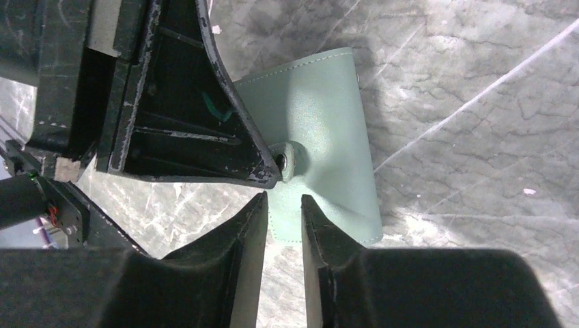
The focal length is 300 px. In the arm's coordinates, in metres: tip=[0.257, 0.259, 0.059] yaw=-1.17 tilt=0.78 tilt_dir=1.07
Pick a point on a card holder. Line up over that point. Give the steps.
Card holder: pixel (328, 102)
Going straight down, the gripper lands at: (309, 184)
Gap right in the image: about 0.010 m
Gap up in the image: about 0.047 m
Image right, in the arm's axes = (cos(yaw), sin(yaw)) = (cos(-1.17), sin(-1.17)) = (0.390, -0.921)
Image up, in the arm's axes = (-sin(yaw), cos(yaw)) = (0.921, 0.390)
Move = gap right * image right + gap up * image up = 0.010 * (0.390, -0.921) + 0.047 * (0.921, 0.390) = (0.047, 0.009) m
New position = tip + move = (0.257, 0.259) + (0.047, 0.009) = (0.304, 0.268) m
Length of the move = sqrt(0.047^2 + 0.009^2) = 0.048 m
Lined up before moving (within 0.02 m)? 0.048 >= 0.02, so no
